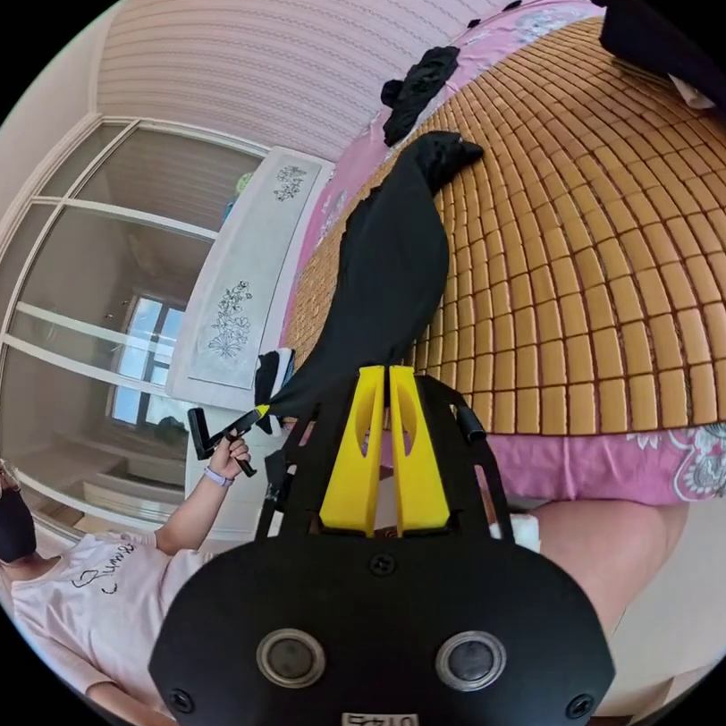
- Would you say the spot at pixel (x=263, y=197) or the spot at pixel (x=231, y=459) is farther from the camera?
A) the spot at pixel (x=231, y=459)
B) the spot at pixel (x=263, y=197)
- B
- Would you say the spot at pixel (x=445, y=450) or the spot at pixel (x=531, y=354) is farther from the camera?
A) the spot at pixel (x=531, y=354)
B) the spot at pixel (x=445, y=450)
- A
- Would you say the spot at pixel (x=324, y=299) or the spot at pixel (x=296, y=177) is farther from the camera?
A) the spot at pixel (x=296, y=177)
B) the spot at pixel (x=324, y=299)
- A
- Not the pixel distance, the real one: how far is the spot at pixel (x=324, y=299) from the spot at pixel (x=263, y=197)?
A) 242.9 centimetres
B) 118.1 centimetres
C) 57.4 centimetres
- B
- Where along the depth axis is the spot at pixel (x=206, y=323), counting from the camera?
A) 201.9 centimetres
B) 112.7 centimetres
- B
